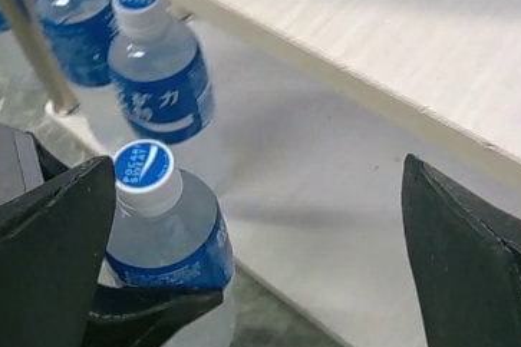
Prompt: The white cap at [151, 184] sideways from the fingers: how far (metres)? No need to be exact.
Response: left 0.05

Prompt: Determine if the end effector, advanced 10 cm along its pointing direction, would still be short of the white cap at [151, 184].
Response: No

